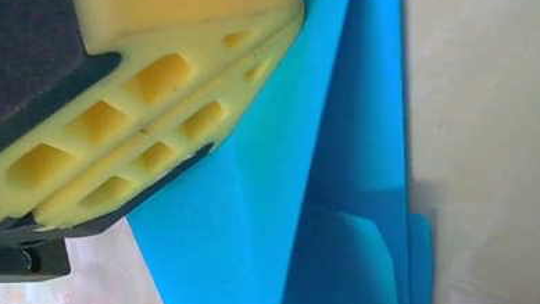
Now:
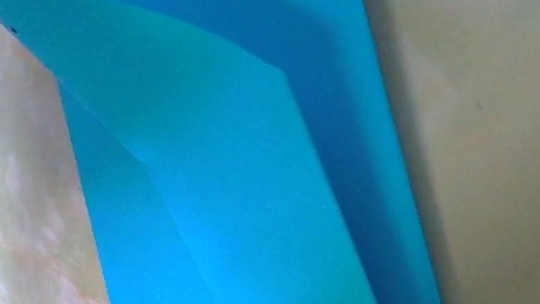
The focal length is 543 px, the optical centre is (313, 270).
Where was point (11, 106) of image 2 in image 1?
hidden
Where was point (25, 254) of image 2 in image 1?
hidden
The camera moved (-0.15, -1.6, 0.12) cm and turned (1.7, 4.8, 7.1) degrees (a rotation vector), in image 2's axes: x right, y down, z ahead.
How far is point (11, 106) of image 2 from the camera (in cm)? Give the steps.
Same point in image 1: hidden, so can't triangulate
Depth: about 16.3 cm
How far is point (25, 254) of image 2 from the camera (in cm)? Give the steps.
Same point in image 1: hidden, so can't triangulate
Depth: about 17.9 cm
